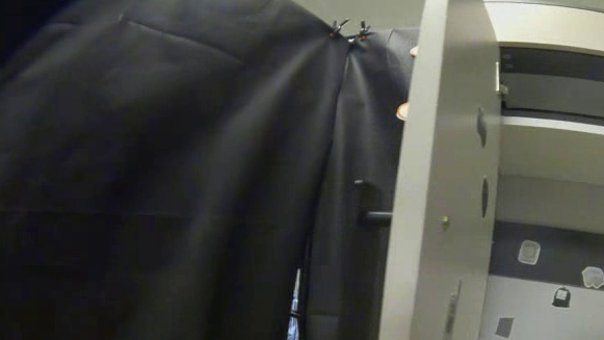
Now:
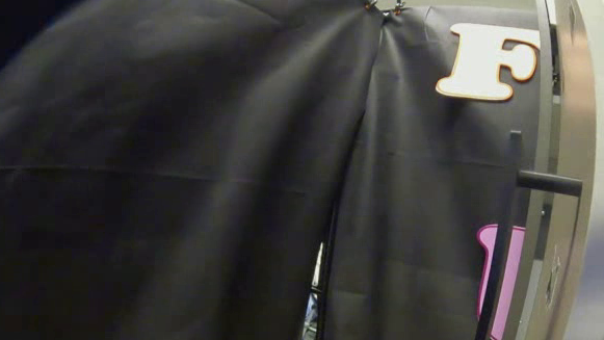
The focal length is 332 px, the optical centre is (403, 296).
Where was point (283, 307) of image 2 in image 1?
[263, 330]
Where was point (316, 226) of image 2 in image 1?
[291, 255]
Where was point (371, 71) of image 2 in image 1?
[337, 100]
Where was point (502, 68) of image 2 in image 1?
hidden
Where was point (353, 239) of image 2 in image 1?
[327, 266]
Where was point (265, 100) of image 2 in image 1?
[234, 140]
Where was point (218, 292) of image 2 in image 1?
[201, 317]
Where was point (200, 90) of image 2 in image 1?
[173, 135]
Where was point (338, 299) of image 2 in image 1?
[315, 323]
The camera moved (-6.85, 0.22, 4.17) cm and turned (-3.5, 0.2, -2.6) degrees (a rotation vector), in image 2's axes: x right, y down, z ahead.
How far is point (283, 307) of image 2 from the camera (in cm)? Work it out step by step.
Match in image 1: (263, 330)
Lens distortion: too large to triangulate
Depth ~ 63.8 cm
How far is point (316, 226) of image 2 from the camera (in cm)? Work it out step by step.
Match in image 1: (291, 255)
Lens distortion: too large to triangulate
Depth ~ 65.0 cm
